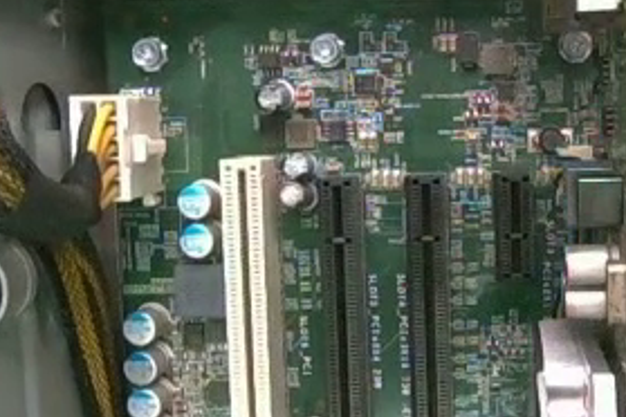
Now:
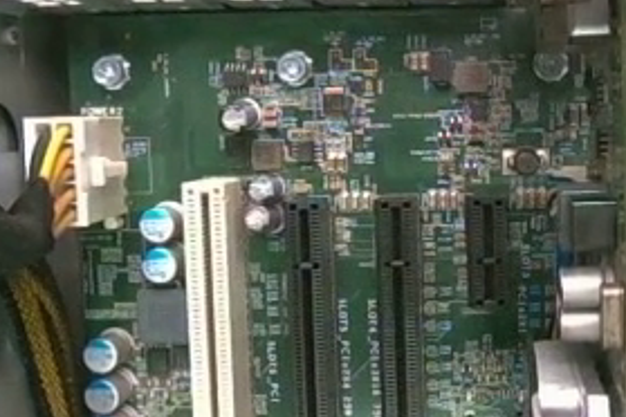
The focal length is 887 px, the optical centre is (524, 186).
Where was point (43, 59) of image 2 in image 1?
[83, 42]
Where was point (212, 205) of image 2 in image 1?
[248, 181]
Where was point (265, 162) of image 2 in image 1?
[299, 141]
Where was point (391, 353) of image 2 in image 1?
[420, 326]
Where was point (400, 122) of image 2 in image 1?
[428, 102]
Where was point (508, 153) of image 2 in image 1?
[533, 132]
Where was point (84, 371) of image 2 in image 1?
[123, 343]
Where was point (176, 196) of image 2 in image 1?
[212, 174]
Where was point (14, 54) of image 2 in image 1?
[57, 36]
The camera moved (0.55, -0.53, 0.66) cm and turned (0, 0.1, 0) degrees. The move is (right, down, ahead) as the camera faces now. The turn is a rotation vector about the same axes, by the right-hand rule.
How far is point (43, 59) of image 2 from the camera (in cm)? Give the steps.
Same point in image 1: (83, 42)
Lens distortion: small
With the camera's turn undone = (83, 42) rotated by (0, -0.1, 0) degrees = (81, 42)
Disparity in x = 81 - 43 = 38 px
Pixels from centre = 81 - 524 = -443 px
Depth = (focal length * move right - pixels from centre * move ahead) / disparity = (887 * 0.55 - (-443) * 0.66) / 38 = (487.85 - (-292.38)) / 38 = 780.23 / 38 = 20.5 cm
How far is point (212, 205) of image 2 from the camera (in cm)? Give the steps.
Same point in image 1: (248, 181)
Lens distortion: small
With the camera's turn undone = (248, 181) rotated by (0, -0.1, 0) degrees = (246, 181)
Disparity in x = 246 - 212 = 34 px
Pixels from centre = 246 - 524 = -278 px
Depth = (focal length * move right - pixels from centre * move ahead) / disparity = (887 * 0.55 - (-278) * 0.66) / 34 = (487.85 - (-183.48)) / 34 = 671.33 / 34 = 19.7 cm
